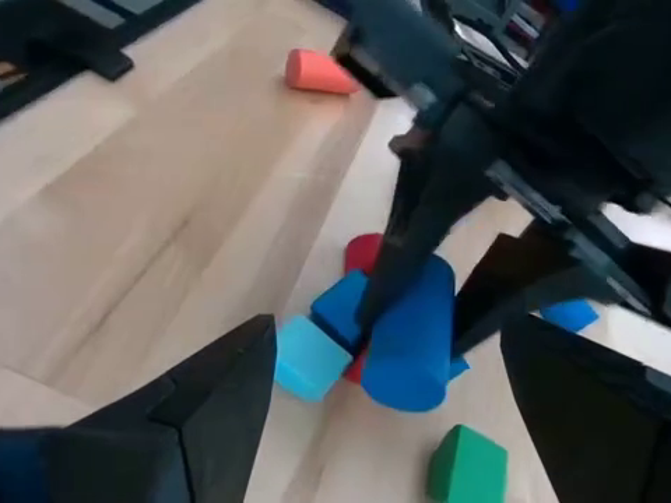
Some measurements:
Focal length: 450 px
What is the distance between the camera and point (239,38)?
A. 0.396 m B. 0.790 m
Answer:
A
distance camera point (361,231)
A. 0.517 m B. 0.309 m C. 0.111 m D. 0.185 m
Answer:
B
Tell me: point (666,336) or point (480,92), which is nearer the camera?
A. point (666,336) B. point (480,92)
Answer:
B
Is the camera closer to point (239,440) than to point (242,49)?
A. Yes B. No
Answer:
A
